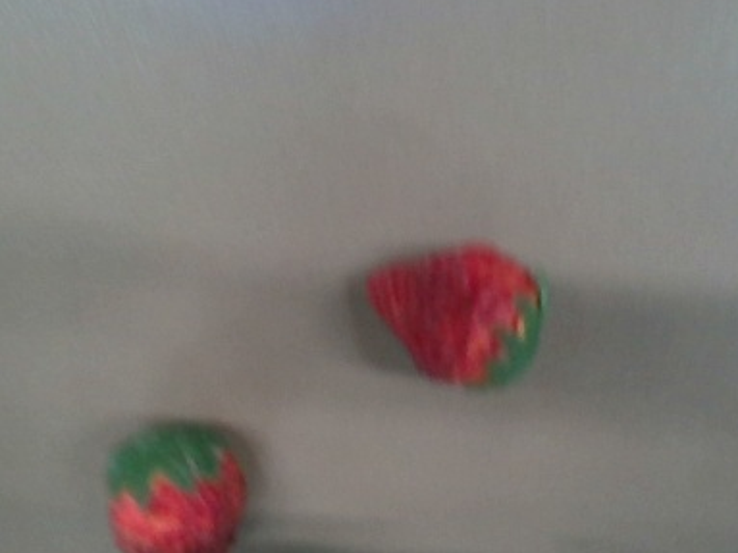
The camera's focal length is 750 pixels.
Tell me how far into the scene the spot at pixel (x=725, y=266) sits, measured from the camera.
The spot at pixel (x=725, y=266) sits about 174 mm away.
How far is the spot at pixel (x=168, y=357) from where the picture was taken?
It's roughly 178 mm from the lens.
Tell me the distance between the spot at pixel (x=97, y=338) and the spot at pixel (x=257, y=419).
Just about 43 mm.
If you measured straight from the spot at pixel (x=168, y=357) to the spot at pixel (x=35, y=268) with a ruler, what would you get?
I get 37 mm.
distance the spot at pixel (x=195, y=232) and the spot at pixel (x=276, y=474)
The distance is about 63 mm.
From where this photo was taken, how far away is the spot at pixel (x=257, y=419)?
It's roughly 181 mm from the lens.
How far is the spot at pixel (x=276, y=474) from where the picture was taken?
I'd say 184 mm.
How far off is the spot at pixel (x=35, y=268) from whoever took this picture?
The spot at pixel (x=35, y=268) sits about 174 mm away.
